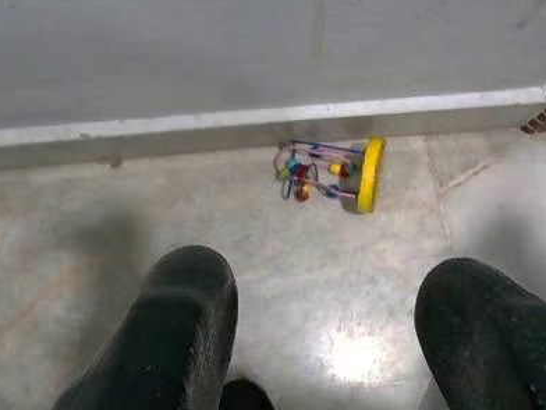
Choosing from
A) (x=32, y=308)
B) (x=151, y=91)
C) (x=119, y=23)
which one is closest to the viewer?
(x=119, y=23)

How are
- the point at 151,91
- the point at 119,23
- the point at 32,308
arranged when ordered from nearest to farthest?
1. the point at 119,23
2. the point at 151,91
3. the point at 32,308

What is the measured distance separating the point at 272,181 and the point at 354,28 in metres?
0.266

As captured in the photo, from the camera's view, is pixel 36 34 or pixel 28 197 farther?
pixel 28 197

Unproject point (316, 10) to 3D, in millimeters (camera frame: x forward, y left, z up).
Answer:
(402, -31, 138)

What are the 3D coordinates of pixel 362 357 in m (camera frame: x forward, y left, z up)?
(0.634, -0.103, -0.176)

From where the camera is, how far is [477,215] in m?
0.665

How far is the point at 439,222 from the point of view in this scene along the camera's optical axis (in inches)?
26.09

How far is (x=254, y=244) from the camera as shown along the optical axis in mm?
655

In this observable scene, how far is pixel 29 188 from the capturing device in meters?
0.665

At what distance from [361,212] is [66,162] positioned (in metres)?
0.351

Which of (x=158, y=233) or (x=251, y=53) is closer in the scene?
(x=251, y=53)

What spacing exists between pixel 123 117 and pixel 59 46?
15.5cm

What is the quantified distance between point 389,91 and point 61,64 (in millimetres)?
308

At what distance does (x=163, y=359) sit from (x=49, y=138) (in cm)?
57.2

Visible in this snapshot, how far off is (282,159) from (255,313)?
18.2cm

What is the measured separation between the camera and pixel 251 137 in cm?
63.3

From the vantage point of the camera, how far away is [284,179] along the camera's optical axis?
26.14 inches

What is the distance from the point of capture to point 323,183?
0.662m

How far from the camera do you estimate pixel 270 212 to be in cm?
66.1

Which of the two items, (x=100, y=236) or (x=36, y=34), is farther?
(x=100, y=236)

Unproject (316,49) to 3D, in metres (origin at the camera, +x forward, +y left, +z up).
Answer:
(0.459, -0.036, 0.126)

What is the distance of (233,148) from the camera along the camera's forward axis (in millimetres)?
665
